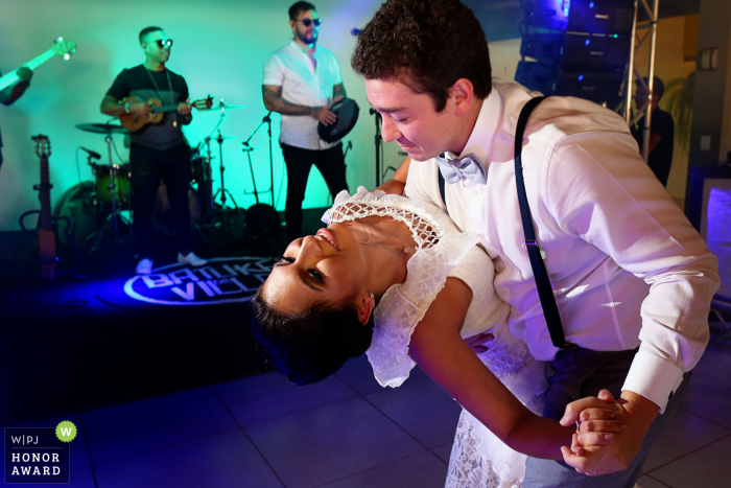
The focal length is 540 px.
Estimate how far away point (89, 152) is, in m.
4.99
